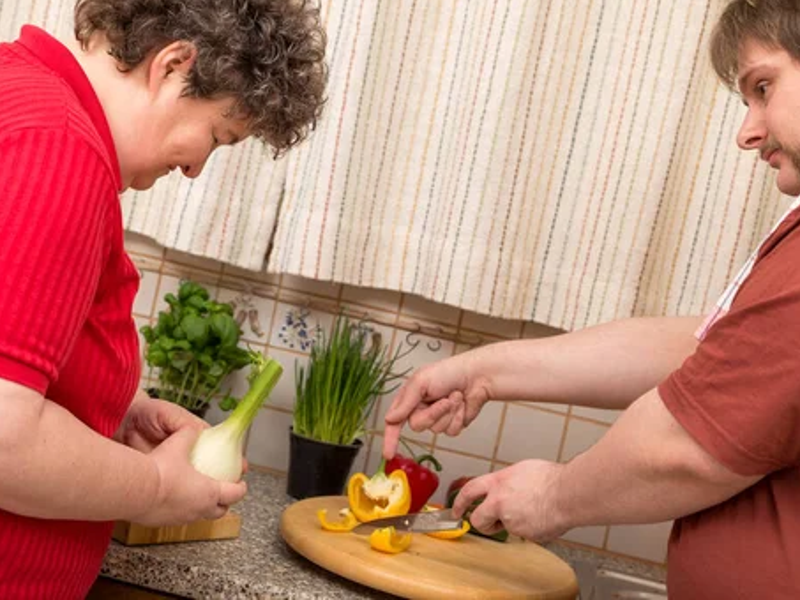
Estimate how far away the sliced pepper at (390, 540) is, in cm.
164.6
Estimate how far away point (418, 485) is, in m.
1.875
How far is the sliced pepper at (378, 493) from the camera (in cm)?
179.0
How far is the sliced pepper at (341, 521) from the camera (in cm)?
172.2
